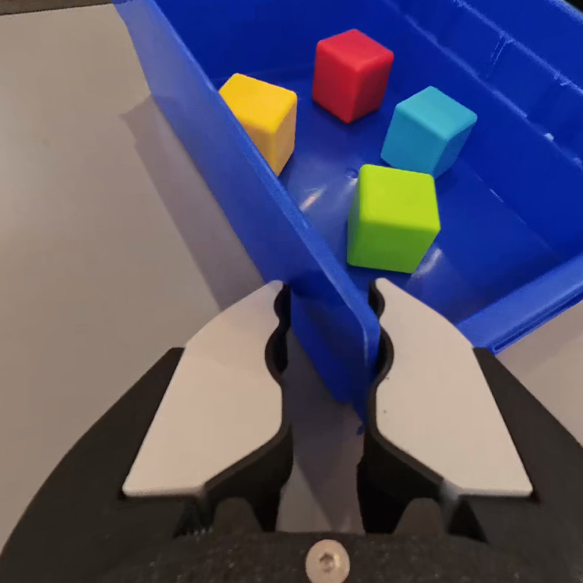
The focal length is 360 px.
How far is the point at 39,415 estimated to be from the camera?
0.542 ft

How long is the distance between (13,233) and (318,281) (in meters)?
0.187

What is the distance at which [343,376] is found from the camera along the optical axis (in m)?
0.138

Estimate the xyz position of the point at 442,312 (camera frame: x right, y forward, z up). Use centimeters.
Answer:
(8.9, 20.1, -1.3)

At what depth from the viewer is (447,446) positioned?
2.52 inches

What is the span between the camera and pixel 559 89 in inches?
8.01

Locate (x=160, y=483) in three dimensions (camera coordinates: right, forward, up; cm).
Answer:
(-2.2, 6.4, -3.4)

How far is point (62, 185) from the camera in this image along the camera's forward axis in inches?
9.29

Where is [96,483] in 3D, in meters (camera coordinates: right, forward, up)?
(-0.033, 0.065, -0.034)

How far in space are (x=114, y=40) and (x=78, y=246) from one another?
20.9 cm

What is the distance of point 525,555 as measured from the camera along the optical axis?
47mm

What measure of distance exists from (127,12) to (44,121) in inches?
3.92

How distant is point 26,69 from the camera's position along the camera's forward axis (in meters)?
0.294

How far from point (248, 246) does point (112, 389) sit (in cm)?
9.4

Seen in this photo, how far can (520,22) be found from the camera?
213 mm

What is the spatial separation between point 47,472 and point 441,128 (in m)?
0.265

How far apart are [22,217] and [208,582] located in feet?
0.765

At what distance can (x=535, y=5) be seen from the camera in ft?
0.671
